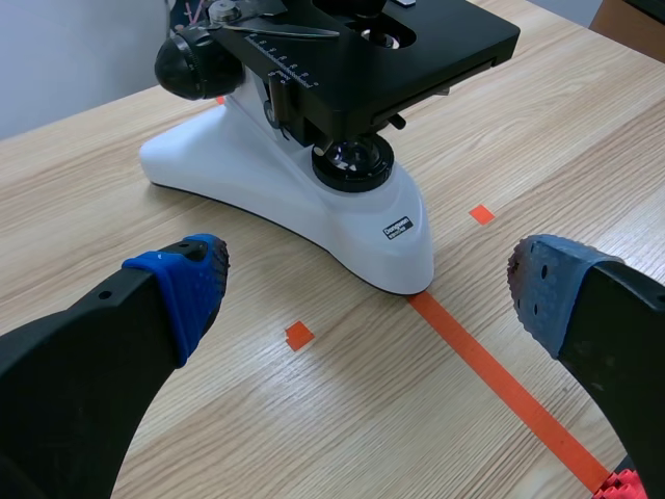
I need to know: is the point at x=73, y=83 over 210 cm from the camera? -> nope
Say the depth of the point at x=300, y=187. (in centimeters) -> 35.5 cm
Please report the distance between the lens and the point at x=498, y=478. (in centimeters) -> 26.8 cm
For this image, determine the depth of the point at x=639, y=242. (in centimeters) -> 38.8 cm
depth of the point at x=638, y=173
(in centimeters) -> 44.7 cm
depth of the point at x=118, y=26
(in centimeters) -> 126.4 cm
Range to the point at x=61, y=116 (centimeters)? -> 120.2 cm
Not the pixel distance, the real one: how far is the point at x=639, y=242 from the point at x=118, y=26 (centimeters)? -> 148.6 cm
